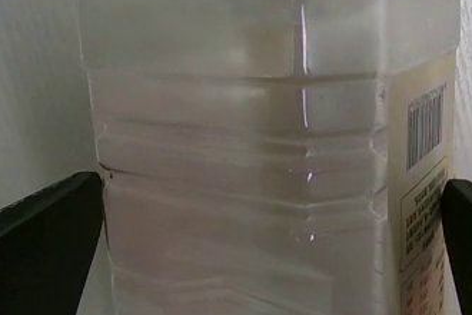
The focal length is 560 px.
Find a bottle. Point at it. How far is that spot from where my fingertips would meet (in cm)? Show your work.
Where the fingertips would meet: pixel (271, 192), depth ≈ 14.9 cm
Bottle: pixel (273, 96), depth ≈ 12.2 cm
Forward = object depth - fingertip depth = 12.2 - 14.9 = -2.7 cm
Right of the fingertips ≈ 0.2 cm
Down from the fingertips ≈ -2.4 cm
Total distance = √(forward² + right² + down²) = √((-2.7)² + 0.2² + (-2.4)²) = 3.6 cm
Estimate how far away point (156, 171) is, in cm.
13.9
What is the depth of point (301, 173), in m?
0.123
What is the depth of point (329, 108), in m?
0.120
